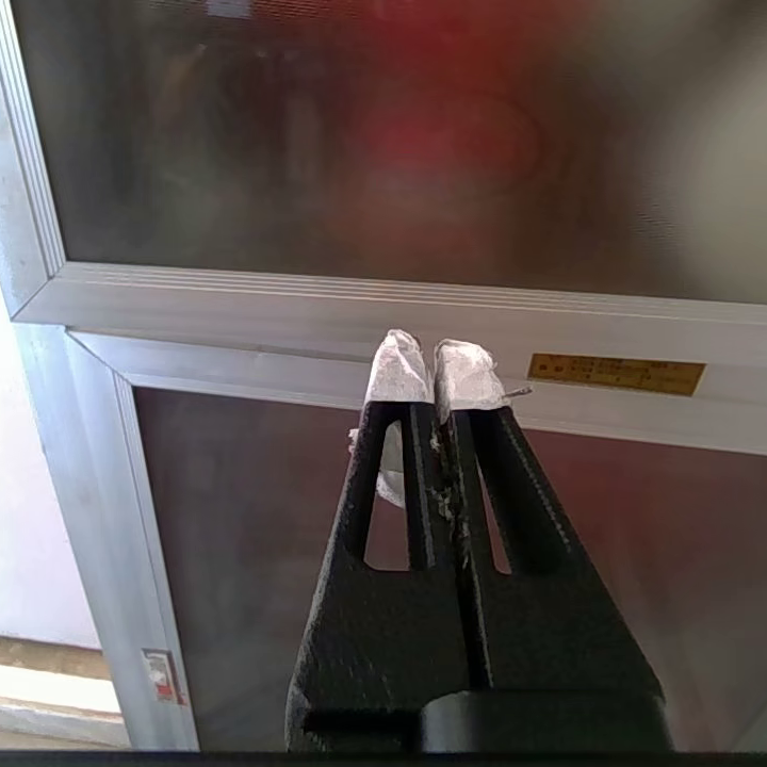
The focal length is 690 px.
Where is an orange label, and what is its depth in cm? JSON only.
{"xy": [614, 373], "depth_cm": 36.3}
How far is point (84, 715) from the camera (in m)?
1.056
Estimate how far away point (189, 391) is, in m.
0.402
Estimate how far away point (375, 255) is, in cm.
35.7
